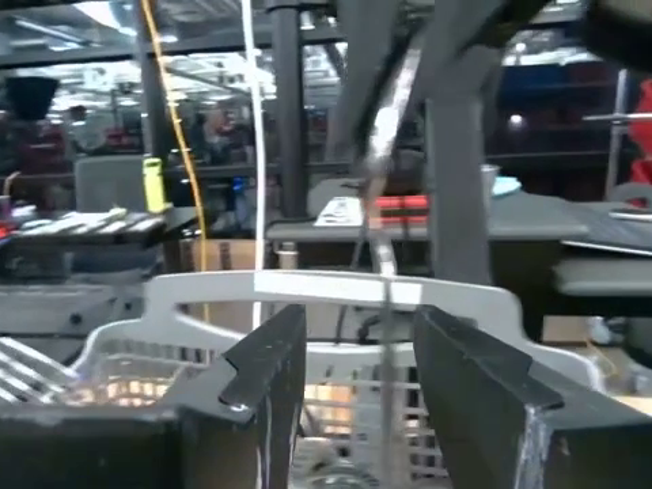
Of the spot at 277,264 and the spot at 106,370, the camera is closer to the spot at 106,370.
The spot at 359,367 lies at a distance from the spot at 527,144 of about 2.928 metres.
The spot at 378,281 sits 0.267 metres from the camera.
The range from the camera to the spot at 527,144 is 2.825 metres.
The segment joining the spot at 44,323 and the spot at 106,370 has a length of 2.886 metres.
